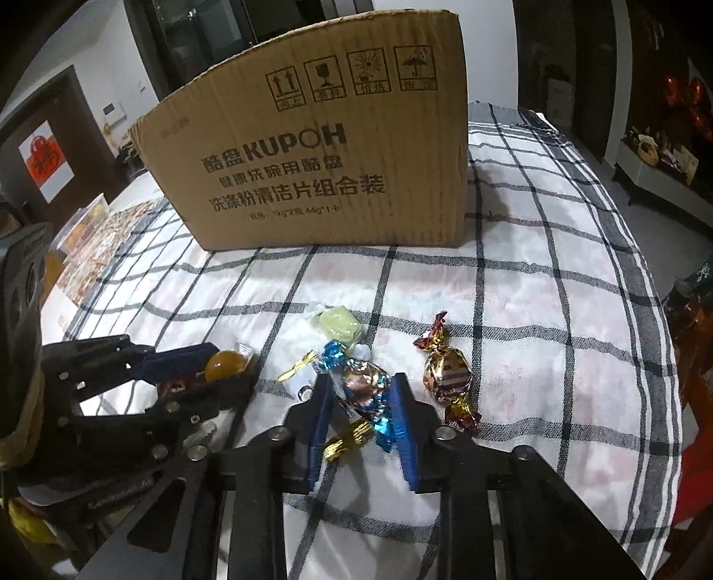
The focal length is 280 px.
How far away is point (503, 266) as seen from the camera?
0.537 ft

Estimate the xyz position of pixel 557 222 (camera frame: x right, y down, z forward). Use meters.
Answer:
(0.163, -0.070, 0.178)

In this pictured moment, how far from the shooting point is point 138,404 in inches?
6.07

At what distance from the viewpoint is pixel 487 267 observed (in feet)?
0.546

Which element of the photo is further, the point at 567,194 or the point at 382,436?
the point at 567,194

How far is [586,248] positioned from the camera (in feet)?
0.515

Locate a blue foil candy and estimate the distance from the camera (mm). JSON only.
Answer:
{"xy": [363, 388], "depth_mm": 122}

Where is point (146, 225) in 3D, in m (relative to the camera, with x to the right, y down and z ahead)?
(-0.373, -0.142, 0.357)

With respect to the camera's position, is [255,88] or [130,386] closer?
[255,88]

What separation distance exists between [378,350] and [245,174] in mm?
140

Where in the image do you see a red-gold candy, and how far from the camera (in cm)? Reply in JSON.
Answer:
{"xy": [446, 373], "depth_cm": 11.7}

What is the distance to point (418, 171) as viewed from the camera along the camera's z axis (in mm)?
136

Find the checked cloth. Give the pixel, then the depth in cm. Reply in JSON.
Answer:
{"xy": [534, 290], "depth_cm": 14.8}

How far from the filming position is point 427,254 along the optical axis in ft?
0.597

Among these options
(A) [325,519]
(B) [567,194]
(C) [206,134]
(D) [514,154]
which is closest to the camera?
(A) [325,519]

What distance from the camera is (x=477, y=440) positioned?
0.361 ft

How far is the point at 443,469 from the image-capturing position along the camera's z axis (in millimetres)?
68

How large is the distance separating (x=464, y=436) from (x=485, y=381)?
57 millimetres

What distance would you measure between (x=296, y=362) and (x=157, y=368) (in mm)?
87

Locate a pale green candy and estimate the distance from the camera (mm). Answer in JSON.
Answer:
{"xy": [341, 324], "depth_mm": 151}

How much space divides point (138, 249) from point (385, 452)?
427 millimetres
